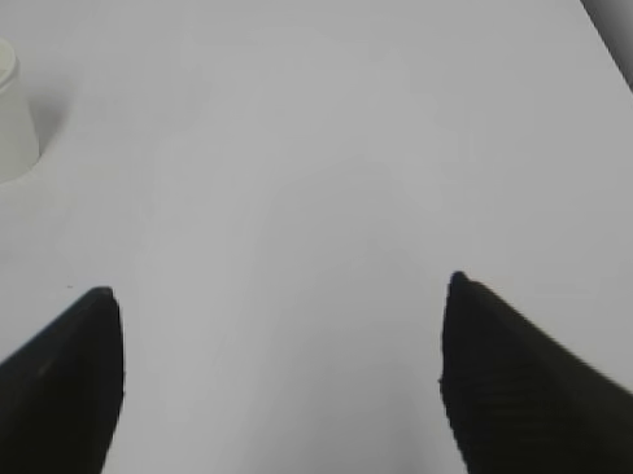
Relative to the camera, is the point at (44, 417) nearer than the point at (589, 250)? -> Yep
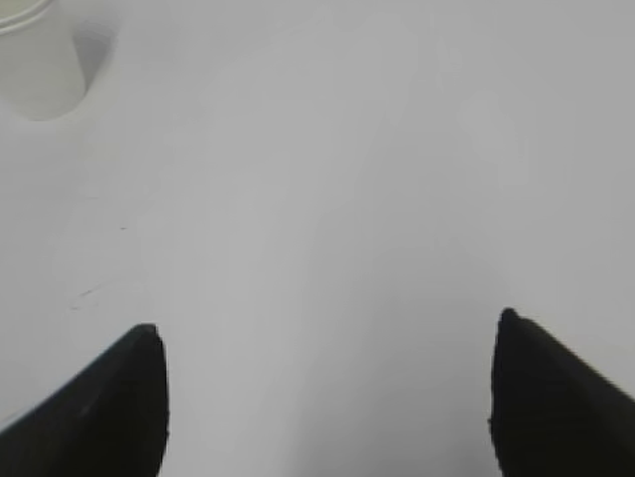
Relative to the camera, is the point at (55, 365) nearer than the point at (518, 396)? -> Nope
